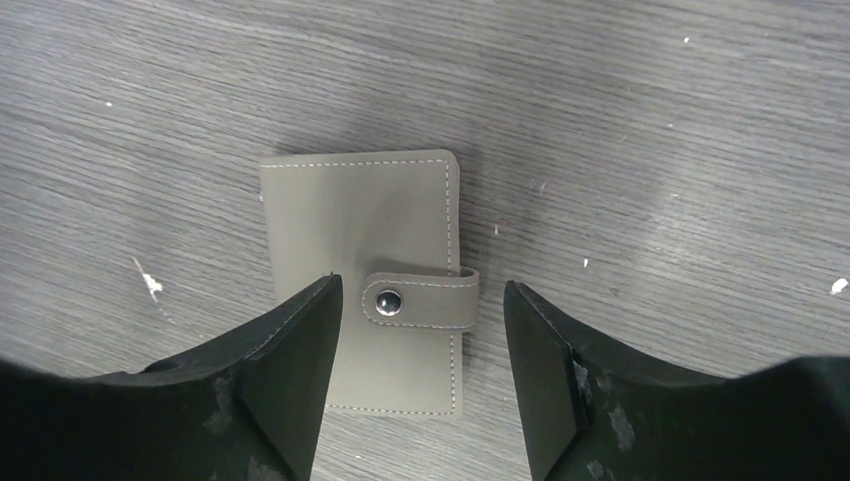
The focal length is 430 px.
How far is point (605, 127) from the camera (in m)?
0.146
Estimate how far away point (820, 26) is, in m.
0.127
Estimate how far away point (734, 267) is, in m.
0.148
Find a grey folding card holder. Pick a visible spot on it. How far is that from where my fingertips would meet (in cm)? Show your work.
Where the fingertips would meet: pixel (418, 291), depth ≈ 14.9 cm
Grey folding card holder: pixel (361, 207), depth ≈ 15.5 cm
Ahead = object depth − fingertip depth = 15.5 − 14.9 = 0.6 cm
Right of the fingertips ≈ -2.1 cm
Down from the fingertips ≈ -2.9 cm
Total distance = √(ahead² + right² + down²) = √(0.6² + (-2.1)² + (-2.9)²) = 3.6 cm
